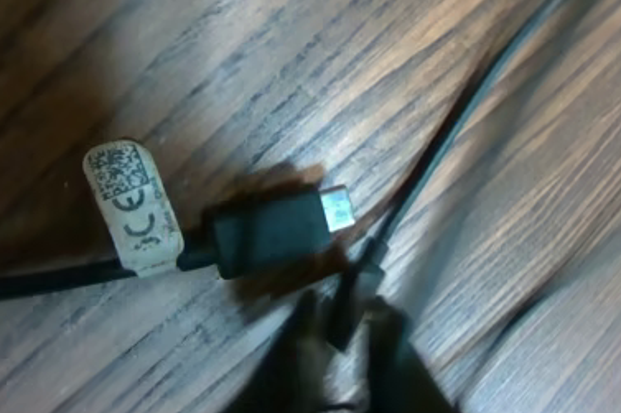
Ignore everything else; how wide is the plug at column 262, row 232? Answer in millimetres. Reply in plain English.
To grasp the plug at column 262, row 232, the gripper must open about 13 mm.

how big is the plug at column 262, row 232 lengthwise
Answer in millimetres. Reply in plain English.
Measured along its longest side, the plug at column 262, row 232 is about 35 mm.

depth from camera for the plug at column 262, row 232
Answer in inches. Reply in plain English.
The plug at column 262, row 232 is at a depth of 3.9 in.

